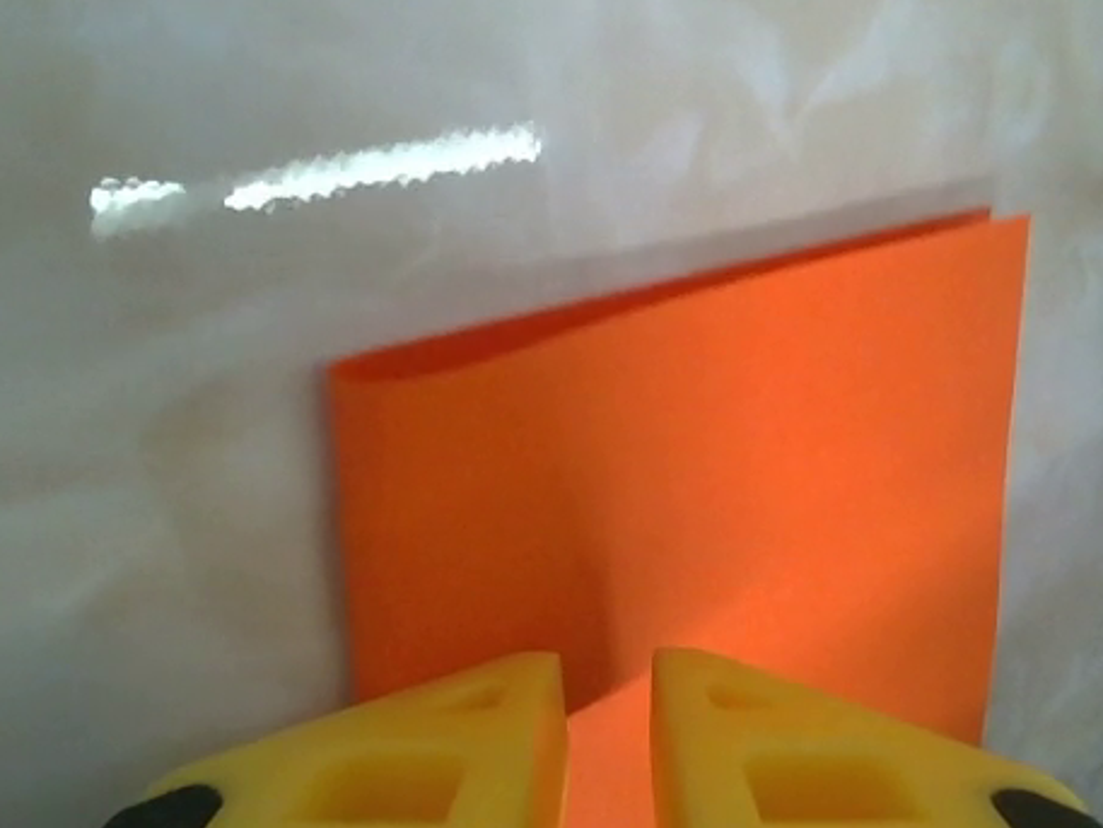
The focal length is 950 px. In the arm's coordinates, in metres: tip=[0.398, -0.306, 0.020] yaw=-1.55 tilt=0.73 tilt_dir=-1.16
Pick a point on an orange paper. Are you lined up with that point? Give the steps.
Orange paper: at (746, 462)
Where the gripper would land if it went straight down: (596, 685)
Offset right in the picture ≈ 0.019 m
Offset up in the picture ≈ 0.020 m
Picture right, in the arm's axes = (cos(yaw), sin(yaw)) = (cos(-1.55), sin(-1.55)) = (0.021, -1.000)
Picture up, in the arm's axes = (-sin(yaw), cos(yaw)) = (1.000, 0.021)
Move = offset right × picture right + offset up × picture up = 0.019 × (0.021, -1.000) + 0.020 × (1.000, 0.021) = (0.020, -0.019) m
New position = tip + move = (0.398, -0.306) + (0.020, -0.019) = (0.418, -0.325) m
Distance to move = √(0.020² + (-0.019)²) = 0.028 m
Lined up (within 0.02 m)? 0.028 ≥ 0.02, so no
